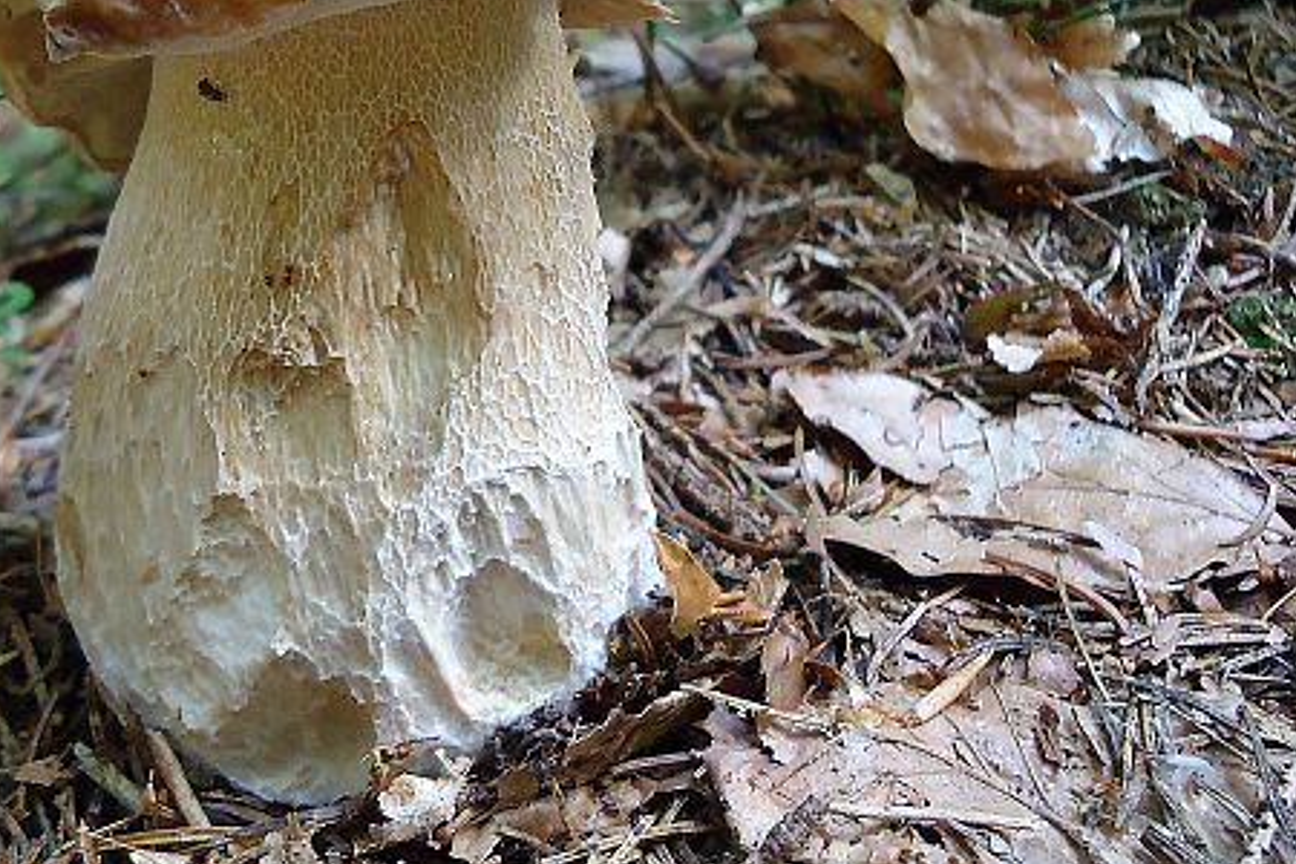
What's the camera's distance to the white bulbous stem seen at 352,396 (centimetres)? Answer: About 22.4 cm
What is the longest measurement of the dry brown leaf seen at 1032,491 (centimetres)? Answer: About 7.7 cm
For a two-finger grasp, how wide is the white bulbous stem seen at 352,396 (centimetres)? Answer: About 7.4 cm
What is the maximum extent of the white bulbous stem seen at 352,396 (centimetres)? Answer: About 10.6 cm
